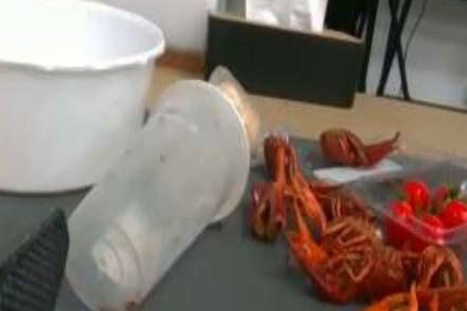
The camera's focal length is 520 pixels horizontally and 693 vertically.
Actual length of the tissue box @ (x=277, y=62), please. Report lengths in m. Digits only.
0.228
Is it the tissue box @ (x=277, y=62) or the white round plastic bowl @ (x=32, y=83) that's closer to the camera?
white round plastic bowl
